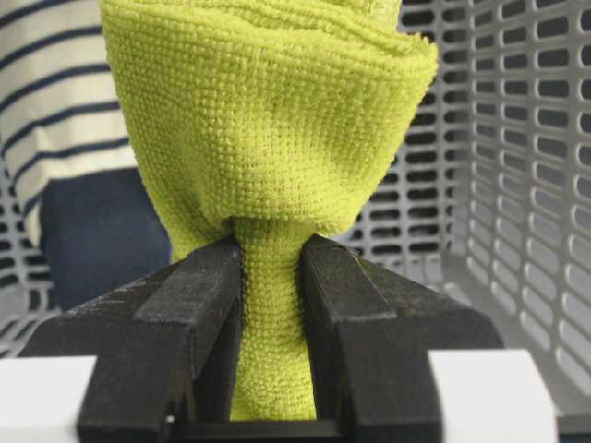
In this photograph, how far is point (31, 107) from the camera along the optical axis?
11.90 inches

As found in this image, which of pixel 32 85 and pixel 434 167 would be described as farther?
pixel 434 167

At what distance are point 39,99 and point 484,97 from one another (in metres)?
0.266

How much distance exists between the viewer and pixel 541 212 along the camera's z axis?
0.329 metres

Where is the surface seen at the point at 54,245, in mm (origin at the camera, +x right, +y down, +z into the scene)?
(-133, 16, 339)

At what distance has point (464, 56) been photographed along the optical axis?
1.293 ft

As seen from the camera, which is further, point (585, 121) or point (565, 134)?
point (585, 121)

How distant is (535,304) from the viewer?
0.358m

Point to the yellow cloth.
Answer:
(267, 119)

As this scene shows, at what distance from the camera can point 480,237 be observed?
0.414m

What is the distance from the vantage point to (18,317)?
1.439 ft

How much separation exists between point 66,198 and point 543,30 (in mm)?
321

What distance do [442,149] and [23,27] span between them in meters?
0.282

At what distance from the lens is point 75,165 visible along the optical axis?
299 mm

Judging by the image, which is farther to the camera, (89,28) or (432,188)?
(432,188)

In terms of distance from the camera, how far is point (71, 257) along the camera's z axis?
13.34 inches

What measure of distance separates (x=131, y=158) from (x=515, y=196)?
0.226 metres

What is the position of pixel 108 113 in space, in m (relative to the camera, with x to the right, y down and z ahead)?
(-0.090, -0.053, 0.299)
